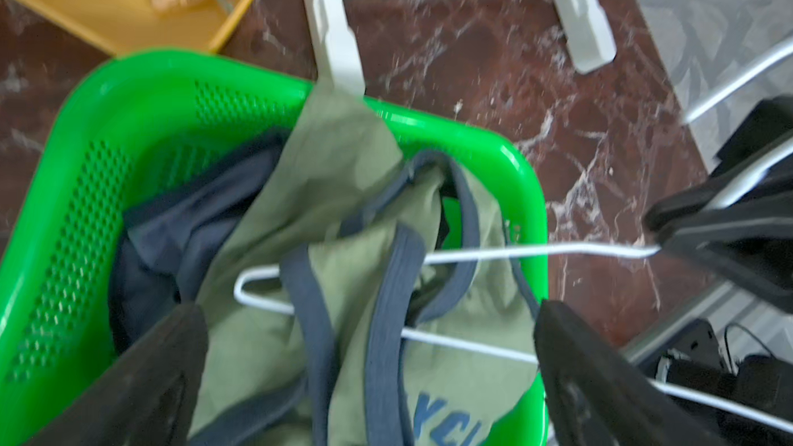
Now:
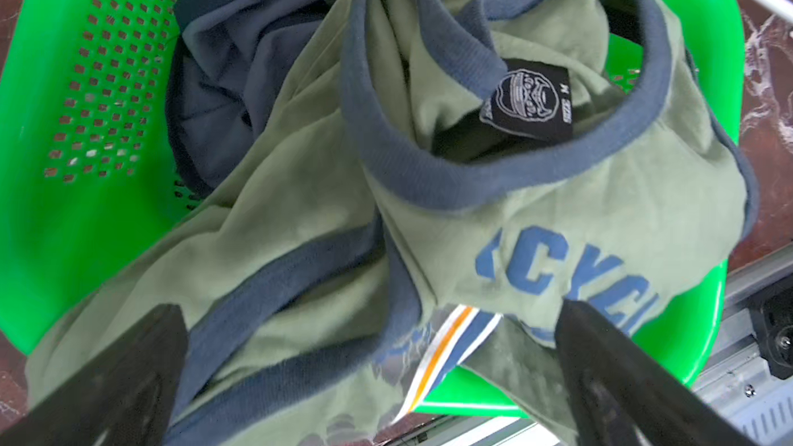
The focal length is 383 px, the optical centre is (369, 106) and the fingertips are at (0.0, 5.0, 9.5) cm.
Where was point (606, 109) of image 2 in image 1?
[431, 289]
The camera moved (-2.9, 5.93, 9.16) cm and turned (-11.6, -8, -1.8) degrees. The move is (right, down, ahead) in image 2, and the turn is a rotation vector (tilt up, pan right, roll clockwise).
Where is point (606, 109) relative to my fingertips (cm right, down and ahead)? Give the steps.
Match in image 1: (431, 289)
Lens distortion: small
Without the rotation = (431, 289) rotated by (11.6, 8, 1.8) degrees = (477, 208)
Parallax in x = 477 - 606 = -129 px
Pixels from centre = 477 - 369 = 108 px
Depth = (focal length * move right - pixels from centre * move ahead) / parallax = (383 * (-2.9) - 108 * 9.16) / (-129) = (-1110.7 - 989.28) / (-129) = -2099.98 / (-129) = 16.3 cm
Right of the camera = (x - centre x) * depth / focal length = (606 - 369) * 16.3 / 383 = 10.1 cm
Down from the camera = (y - centre y) * depth / focal length = (109 - 106) * 16.3 / 383 = 0.1 cm
From the fingertips = (right, down, depth) - fingertips = (10.1, 0.1, 16.3) - (0.0, 5.0, 9.5) = (10.1, -4.9, 6.8) cm
Would closing now pinch that exact spot? no
